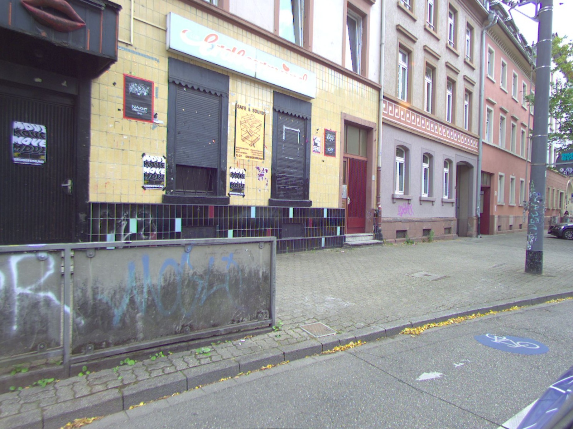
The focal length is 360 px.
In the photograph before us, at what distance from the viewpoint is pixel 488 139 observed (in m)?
19.4

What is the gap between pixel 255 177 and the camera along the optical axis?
8239 millimetres

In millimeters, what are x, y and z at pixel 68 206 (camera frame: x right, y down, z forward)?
(-3572, -132, 5712)

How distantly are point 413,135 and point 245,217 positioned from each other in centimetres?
866

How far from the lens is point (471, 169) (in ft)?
62.2

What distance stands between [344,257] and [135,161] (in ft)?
16.9

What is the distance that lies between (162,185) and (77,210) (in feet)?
4.81

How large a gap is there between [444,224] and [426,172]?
101 inches

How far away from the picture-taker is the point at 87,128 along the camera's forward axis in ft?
18.7

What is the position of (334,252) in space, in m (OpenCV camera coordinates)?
(1.25, 0.96, 9.44)

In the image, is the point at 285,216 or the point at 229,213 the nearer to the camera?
the point at 229,213

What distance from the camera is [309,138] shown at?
31.4 feet

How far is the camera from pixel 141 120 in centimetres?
633

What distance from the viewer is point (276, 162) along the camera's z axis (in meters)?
8.71

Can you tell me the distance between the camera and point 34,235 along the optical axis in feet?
17.6

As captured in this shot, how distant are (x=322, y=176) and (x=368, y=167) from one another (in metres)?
2.59

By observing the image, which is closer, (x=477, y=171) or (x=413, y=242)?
(x=413, y=242)

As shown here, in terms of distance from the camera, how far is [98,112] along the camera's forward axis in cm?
582

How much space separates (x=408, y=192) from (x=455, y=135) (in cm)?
499

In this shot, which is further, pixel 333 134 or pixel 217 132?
pixel 333 134

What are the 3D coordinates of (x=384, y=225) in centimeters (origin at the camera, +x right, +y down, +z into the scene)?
(337, 38, 1233)

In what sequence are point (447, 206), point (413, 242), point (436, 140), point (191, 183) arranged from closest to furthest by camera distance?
point (191, 183)
point (413, 242)
point (436, 140)
point (447, 206)

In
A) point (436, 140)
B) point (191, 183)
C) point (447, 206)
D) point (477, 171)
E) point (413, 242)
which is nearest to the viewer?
point (191, 183)
